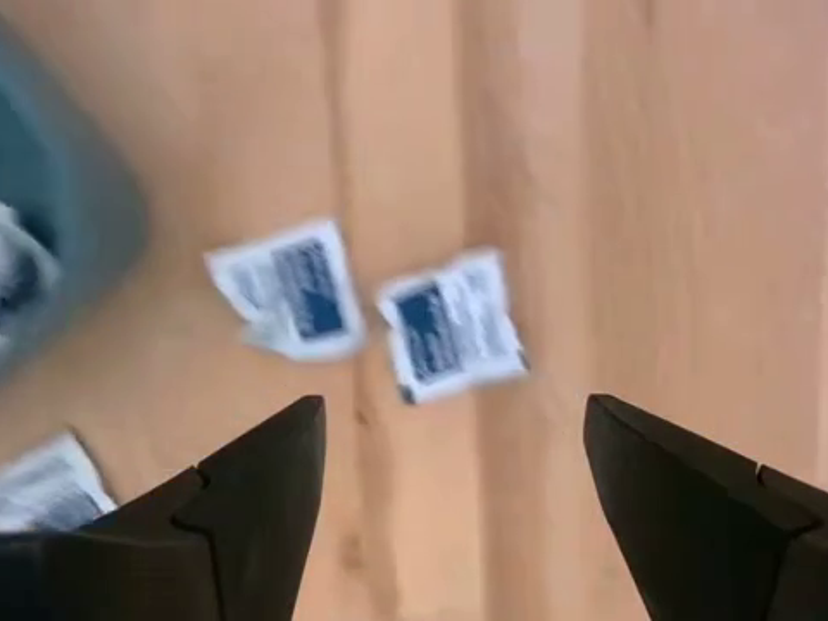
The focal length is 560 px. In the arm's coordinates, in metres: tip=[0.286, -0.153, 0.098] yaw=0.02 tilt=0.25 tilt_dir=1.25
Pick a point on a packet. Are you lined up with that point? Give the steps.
Packet: at (456, 351)
Going straight down, the gripper lands at: (409, 338)
Gap right in the image ≈ 0.017 m
Gap up in the image ≈ -0.005 m
Image right, in the arm's axes = (cos(yaw), sin(yaw)) = (cos(0.02), sin(0.02)) = (1.000, 0.020)
Image up, in the arm's axes = (-sin(yaw), cos(yaw)) = (-0.020, 1.000)
Move = gap right × image right + gap up × image up = 0.017 × (1.000, 0.020) + (-0.005) × (-0.020, 1.000) = (0.017, -0.005) m
Target = tip + move = (0.286, -0.153) + (0.017, -0.005) = (0.303, -0.158) m
Distance to move = √(0.017² + (-0.005)²) = 0.018 m
Lined up (within 0.02 m)? 0.018 < 0.02, so yes
